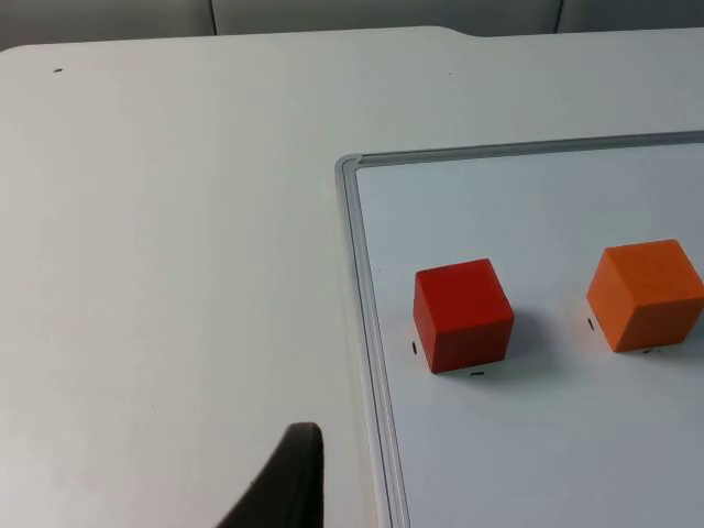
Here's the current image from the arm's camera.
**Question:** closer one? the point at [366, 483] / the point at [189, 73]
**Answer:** the point at [366, 483]

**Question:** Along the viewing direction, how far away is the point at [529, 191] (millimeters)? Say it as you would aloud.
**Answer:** five hundred fifty-three millimetres

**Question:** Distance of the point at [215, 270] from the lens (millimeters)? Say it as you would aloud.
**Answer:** five hundred four millimetres

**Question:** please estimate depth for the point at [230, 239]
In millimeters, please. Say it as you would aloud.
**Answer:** five hundred twenty-five millimetres

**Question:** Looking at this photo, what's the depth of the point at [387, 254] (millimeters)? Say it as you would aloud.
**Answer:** five hundred eight millimetres

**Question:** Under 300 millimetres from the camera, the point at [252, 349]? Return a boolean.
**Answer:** false

